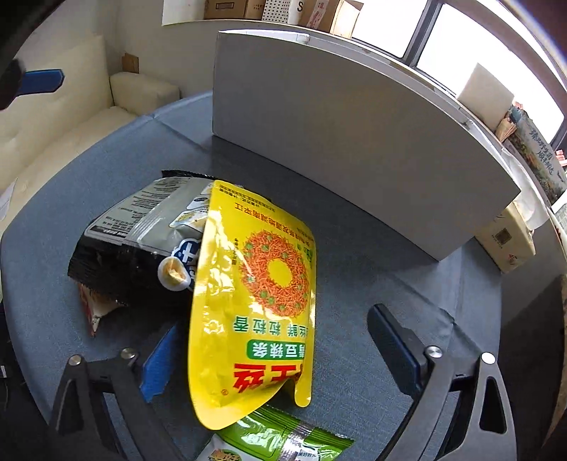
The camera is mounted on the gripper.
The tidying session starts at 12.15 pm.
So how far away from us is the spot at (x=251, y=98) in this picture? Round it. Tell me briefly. Maybe 6 inches.
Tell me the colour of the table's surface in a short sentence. The table's surface is a dark blue-grey.
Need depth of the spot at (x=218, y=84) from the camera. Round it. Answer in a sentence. The spot at (x=218, y=84) sits about 6 inches away.
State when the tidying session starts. At 12.15 pm
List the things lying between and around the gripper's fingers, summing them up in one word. Packets
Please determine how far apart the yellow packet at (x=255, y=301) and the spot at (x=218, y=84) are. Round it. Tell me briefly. 8 inches or so.
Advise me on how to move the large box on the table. Hold it firmly on opposite sides and keep it level so that anything inside stays put.
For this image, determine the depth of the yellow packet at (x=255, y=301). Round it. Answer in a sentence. I'd say 4 inches.
